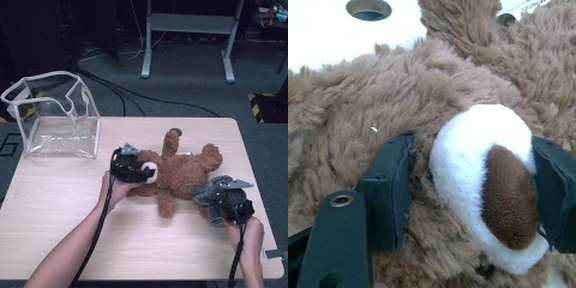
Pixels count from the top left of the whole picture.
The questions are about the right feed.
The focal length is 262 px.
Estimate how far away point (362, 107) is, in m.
0.113
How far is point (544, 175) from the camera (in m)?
0.090
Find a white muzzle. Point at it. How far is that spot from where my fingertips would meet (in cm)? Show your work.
Where the fingertips would meet: pixel (467, 161), depth ≈ 11.4 cm
White muzzle: pixel (473, 144), depth ≈ 9.5 cm
Ahead = object depth − fingertip depth = 9.5 − 11.4 = -1.9 cm
Right of the fingertips ≈ 0.1 cm
Down from the fingertips ≈ -0.7 cm
Total distance = √(ahead² + right² + down²) = √((-1.9)² + 0.1² + (-0.7)²) = 2.0 cm
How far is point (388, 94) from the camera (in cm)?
11.7
